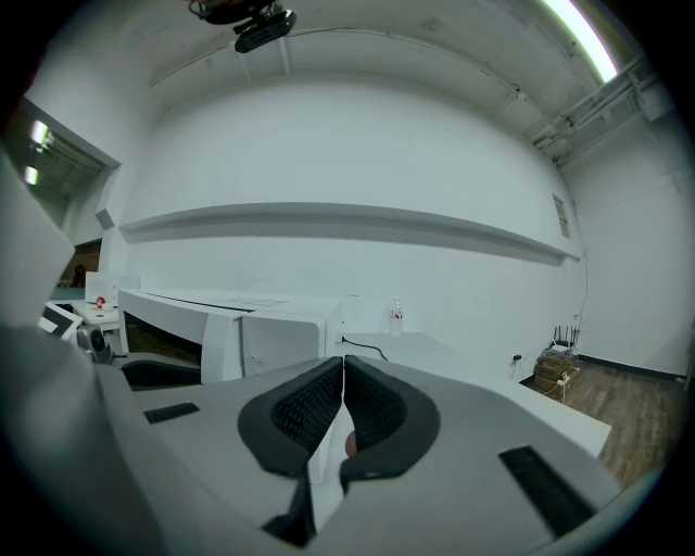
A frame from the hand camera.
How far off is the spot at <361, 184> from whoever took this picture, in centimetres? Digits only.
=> 85.2
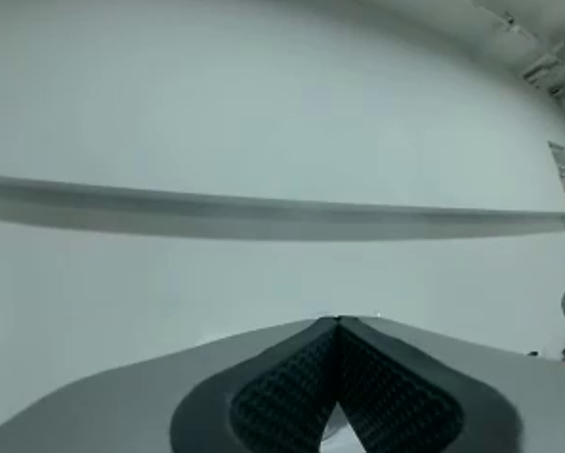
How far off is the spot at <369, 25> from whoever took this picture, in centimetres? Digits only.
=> 162.7
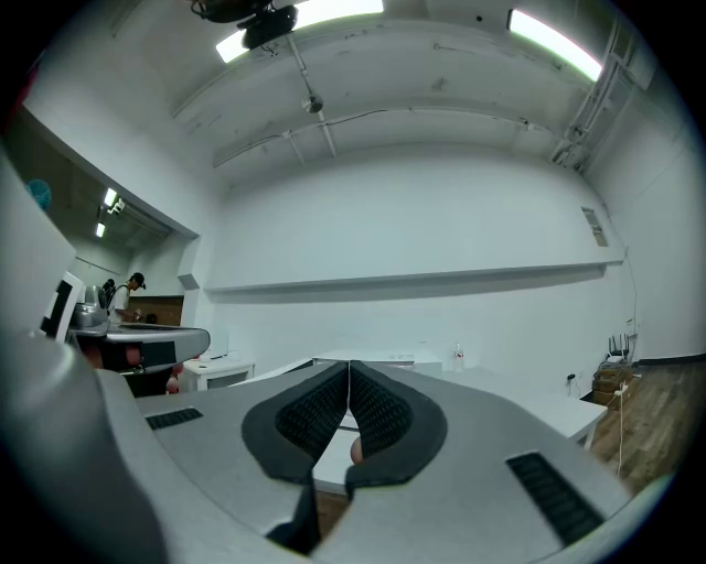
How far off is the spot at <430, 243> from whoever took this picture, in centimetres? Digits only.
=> 118.7
